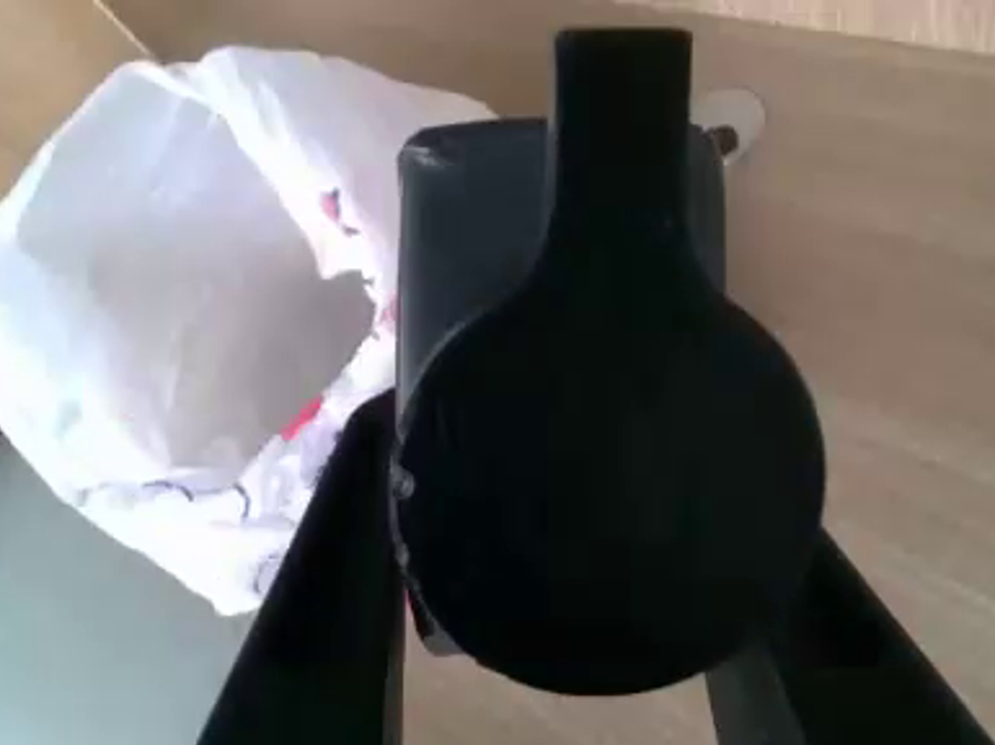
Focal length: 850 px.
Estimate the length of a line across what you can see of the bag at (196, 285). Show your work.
Real size ≈ 28.7 cm
Endpoints: (66, 500), (333, 60)
Apparent size = √((333 − 66)² + (500 − 60)²) = 515 px
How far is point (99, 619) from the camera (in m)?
1.601
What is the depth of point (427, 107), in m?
0.483
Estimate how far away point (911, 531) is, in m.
0.387
